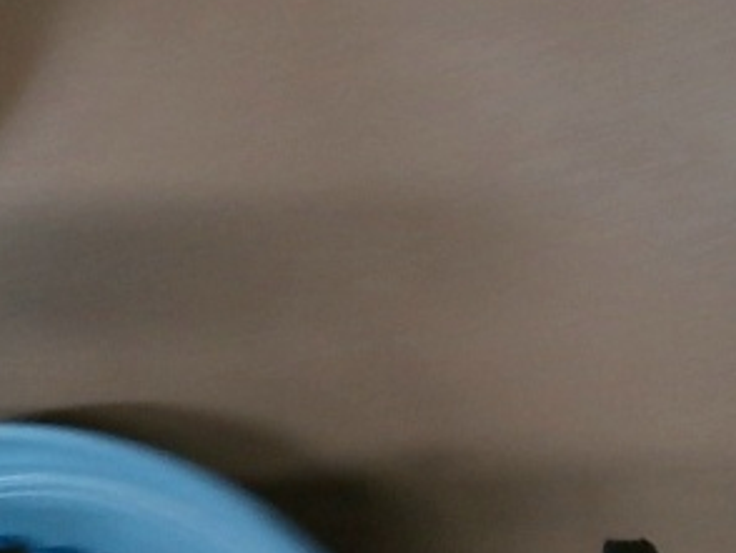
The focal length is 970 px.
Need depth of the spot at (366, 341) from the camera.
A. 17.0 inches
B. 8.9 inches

B

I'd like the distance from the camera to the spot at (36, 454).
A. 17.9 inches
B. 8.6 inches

B

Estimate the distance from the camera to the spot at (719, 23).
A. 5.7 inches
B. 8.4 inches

B

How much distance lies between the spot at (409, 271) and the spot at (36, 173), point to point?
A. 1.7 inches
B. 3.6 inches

B

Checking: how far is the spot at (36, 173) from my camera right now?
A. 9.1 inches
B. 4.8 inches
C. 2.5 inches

A

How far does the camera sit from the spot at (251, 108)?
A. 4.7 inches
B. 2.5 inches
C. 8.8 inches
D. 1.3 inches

C

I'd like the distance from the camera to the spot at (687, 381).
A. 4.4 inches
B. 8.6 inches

B

